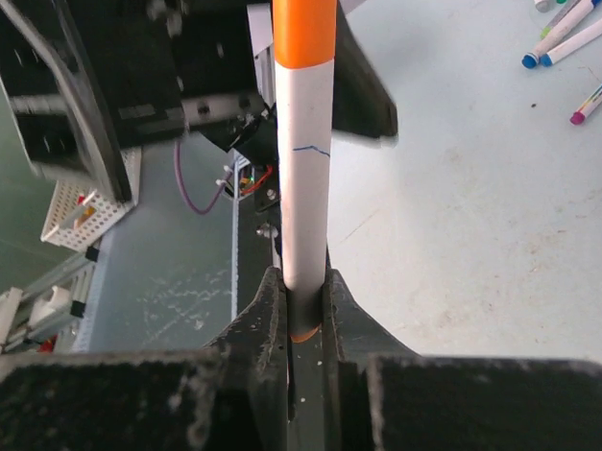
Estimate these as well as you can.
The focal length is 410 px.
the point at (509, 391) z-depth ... 32 millimetres
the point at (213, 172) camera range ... 719 millimetres
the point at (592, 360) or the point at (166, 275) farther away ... the point at (166, 275)
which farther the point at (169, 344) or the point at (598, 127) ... the point at (169, 344)
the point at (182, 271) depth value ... 636 millimetres
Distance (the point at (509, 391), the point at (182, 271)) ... 638 millimetres
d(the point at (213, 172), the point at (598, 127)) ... 551 millimetres
